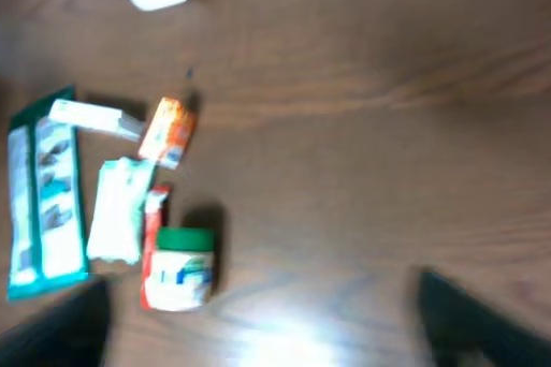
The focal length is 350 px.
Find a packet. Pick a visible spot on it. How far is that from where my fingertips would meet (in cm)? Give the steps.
Where the fingertips would meet: pixel (256, 300), depth ≈ 9.5 cm
Packet: pixel (48, 268), depth ≈ 47.9 cm
Forward = object depth − fingertip depth = 47.9 − 9.5 = 38.4 cm
Right of the fingertips ≈ -28.8 cm
Down from the fingertips ≈ 9.9 cm
Distance = √(forward² + right² + down²) = √(38.4² + (-28.8)² + 9.9²) = 49.0 cm
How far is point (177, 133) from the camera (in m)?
0.43
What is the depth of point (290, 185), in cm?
40.6
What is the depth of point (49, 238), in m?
0.48
